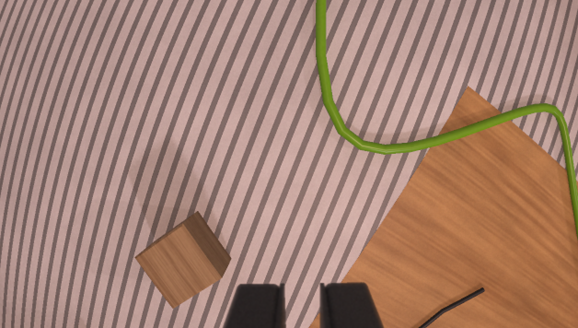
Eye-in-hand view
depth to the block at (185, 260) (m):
0.202
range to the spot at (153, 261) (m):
0.203
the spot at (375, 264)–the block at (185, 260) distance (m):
0.115
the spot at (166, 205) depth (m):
0.236
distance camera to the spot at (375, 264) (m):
0.237
